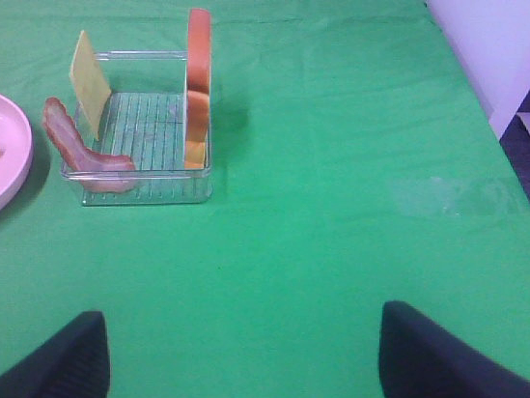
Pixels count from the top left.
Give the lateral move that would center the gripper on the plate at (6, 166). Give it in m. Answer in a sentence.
With respect to the gripper tips, the lateral displacement of the plate at (6, 166) is 0.217m left.
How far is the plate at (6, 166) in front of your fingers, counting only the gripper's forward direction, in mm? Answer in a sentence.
Moving straight along its axis, the tool tip reaches the level of the plate at (6, 166) after 360mm.
